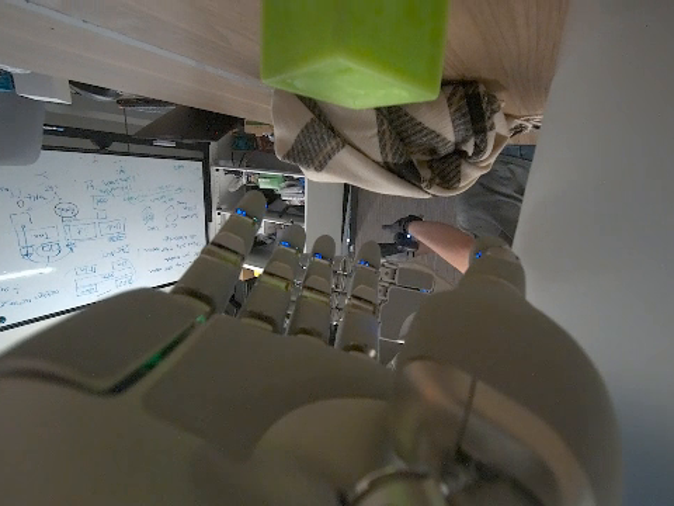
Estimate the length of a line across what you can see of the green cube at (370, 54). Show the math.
Physical size ≈ 7.1 cm
Edge pixels: (261, 54), (443, 54)
Size in pixels = 443 − 261 = 182 px
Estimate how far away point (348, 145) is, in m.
0.312
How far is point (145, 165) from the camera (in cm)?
157.7
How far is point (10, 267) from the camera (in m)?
1.262
